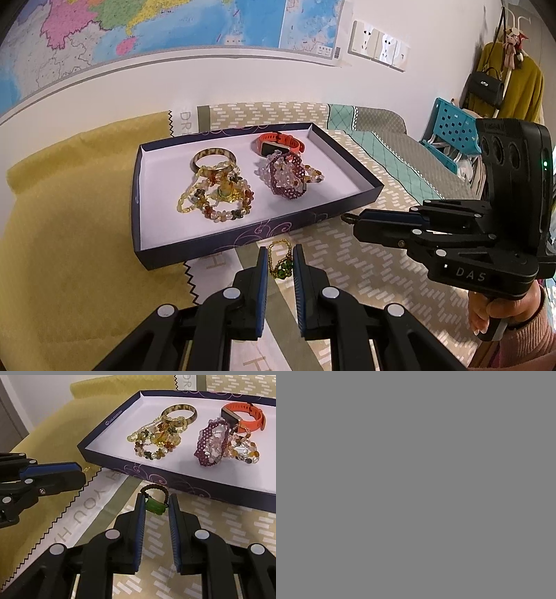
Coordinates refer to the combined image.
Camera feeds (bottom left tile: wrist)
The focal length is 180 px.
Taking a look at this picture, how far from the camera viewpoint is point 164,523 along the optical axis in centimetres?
18.3

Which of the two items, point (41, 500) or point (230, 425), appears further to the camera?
point (41, 500)

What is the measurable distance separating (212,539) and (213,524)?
0.316 ft

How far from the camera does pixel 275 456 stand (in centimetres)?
17.9

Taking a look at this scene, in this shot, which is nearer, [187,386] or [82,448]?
[82,448]

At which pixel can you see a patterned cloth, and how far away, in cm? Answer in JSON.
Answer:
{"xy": [243, 530], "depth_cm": 14.9}

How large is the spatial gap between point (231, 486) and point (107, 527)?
0.442 ft

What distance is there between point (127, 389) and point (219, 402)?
0.886ft

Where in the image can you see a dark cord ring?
[154,492]

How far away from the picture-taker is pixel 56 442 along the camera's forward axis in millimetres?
365

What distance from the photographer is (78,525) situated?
213 mm

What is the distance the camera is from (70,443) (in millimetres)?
342

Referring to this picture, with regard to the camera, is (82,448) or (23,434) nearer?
(82,448)

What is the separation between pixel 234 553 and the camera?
73 millimetres

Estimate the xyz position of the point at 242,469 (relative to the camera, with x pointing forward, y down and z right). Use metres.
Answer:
(0.187, -0.016, 0.121)

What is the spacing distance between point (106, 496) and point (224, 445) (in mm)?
158

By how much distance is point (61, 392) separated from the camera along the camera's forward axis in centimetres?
67.5

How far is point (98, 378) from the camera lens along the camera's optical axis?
0.482 m

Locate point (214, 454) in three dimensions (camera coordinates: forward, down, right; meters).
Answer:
(0.200, -0.036, 0.091)
